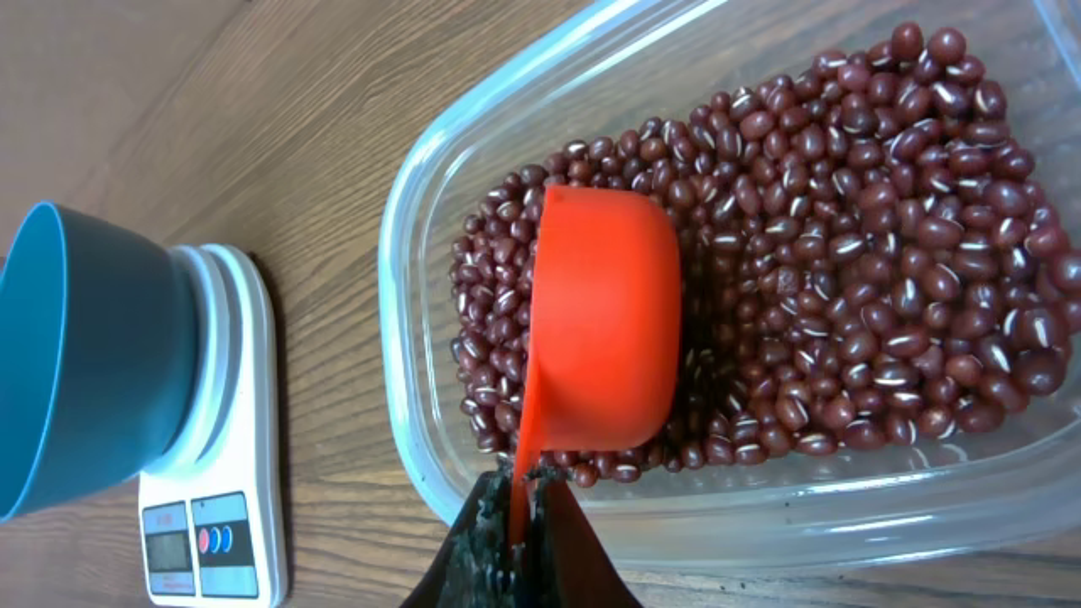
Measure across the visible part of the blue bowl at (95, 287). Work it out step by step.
Actual size ≈ 14.0 cm
Edges: (98, 220), (98, 490)
Size in the image = 490 - 220 = 270 px
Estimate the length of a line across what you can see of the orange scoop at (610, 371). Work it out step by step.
Actual size ≈ 3.1 cm
Edges: (527, 364), (674, 378)
Size in the image = √((674 - 527)² + (378 - 364)²) = 148 px
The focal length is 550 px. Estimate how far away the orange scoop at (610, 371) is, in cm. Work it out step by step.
Distance from the camera = focal length × actual size / size in the image = 550 × 3.1 / 148 = 11.5 cm
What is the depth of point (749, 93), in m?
0.136
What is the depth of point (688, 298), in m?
0.141
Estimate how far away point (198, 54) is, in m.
0.481
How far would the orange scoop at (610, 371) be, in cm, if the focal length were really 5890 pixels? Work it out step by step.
Distance from the camera = focal length × actual size / size in the image = 5890 × 3.1 / 148 = 123.4 cm
